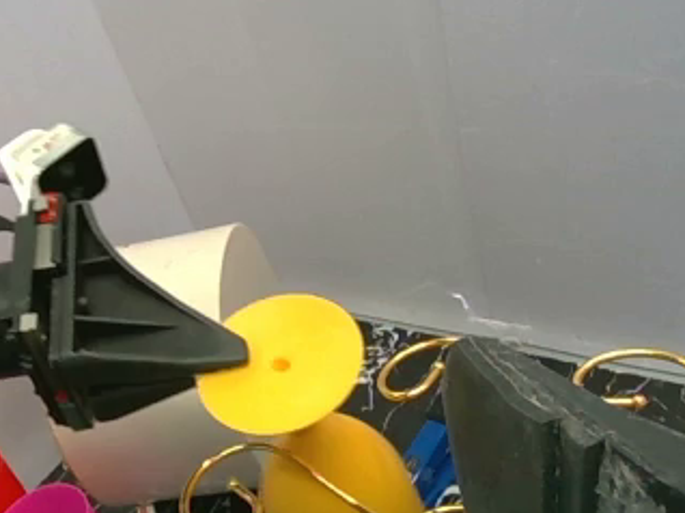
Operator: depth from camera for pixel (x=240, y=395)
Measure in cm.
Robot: Roughly 36 cm.
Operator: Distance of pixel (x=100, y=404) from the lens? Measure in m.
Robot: About 0.38 m.
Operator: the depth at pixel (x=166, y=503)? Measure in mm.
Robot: I'd estimate 827 mm.
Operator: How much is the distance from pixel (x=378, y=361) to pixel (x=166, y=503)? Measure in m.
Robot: They're about 0.27 m apart.
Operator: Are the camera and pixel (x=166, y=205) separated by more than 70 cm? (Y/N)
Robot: Y
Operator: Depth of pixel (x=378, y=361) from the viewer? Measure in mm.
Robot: The depth is 928 mm.
